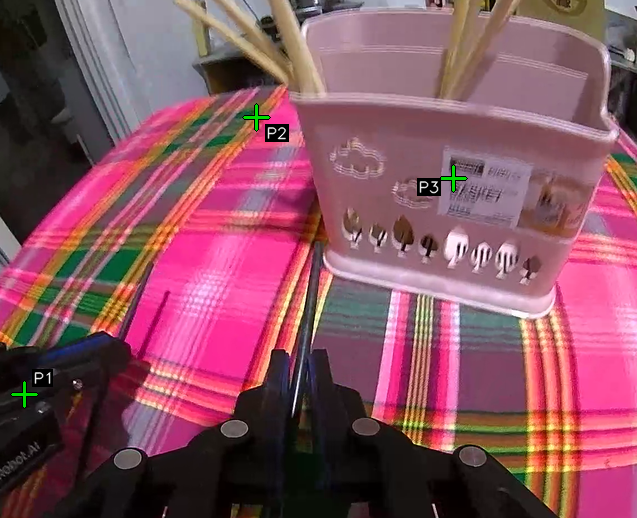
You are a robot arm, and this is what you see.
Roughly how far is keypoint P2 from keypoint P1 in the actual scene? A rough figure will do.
About 41 centimeters.
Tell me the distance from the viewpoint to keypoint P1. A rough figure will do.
About 9 centimeters.
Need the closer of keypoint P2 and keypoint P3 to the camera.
Keypoint P3.
